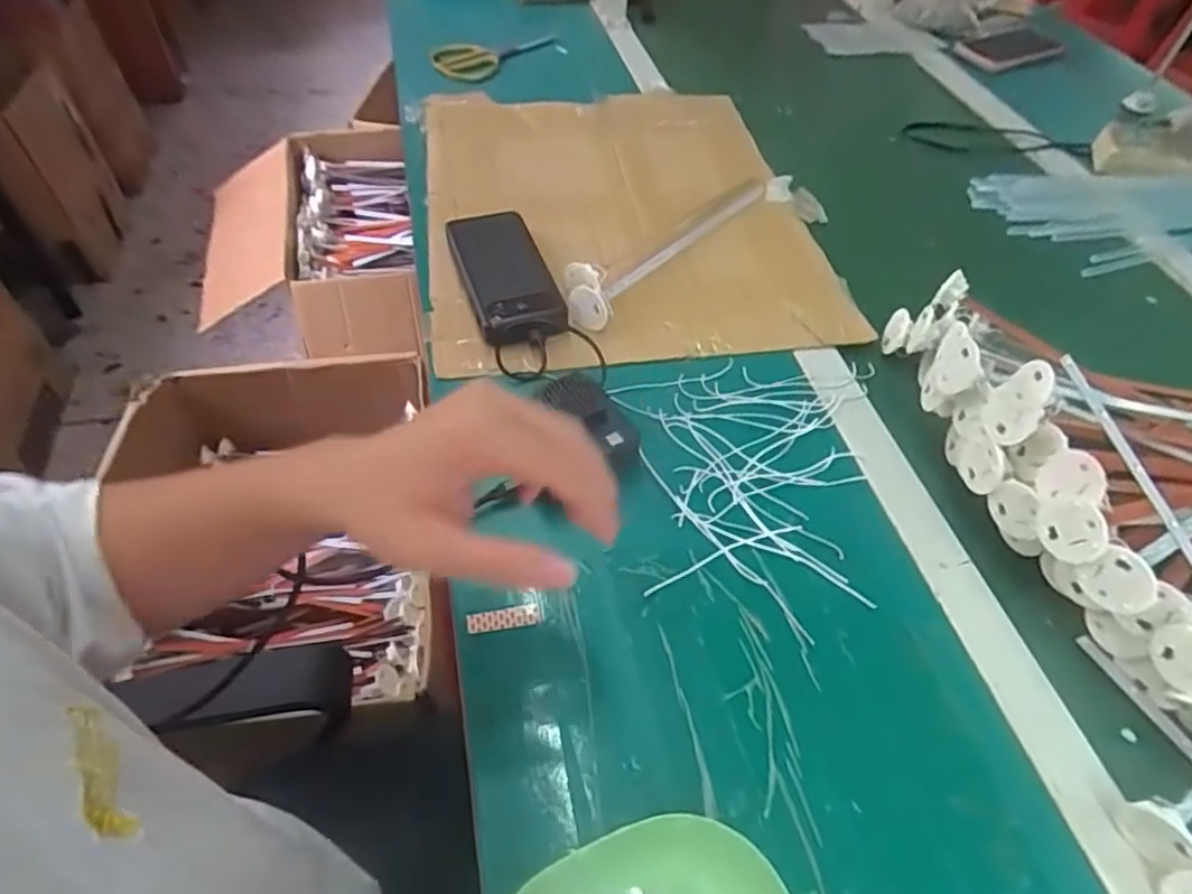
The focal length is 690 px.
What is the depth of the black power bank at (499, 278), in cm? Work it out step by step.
Opposite edges: (482, 214), (529, 341)
True size ≈ 11.7 cm
Apparent size = √((529 − 482)² + (341 − 214)²) = 135 px
Distance = focal length × true size ÷ apparent size = 690 × 11.7 ÷ 135 = 59.8 cm
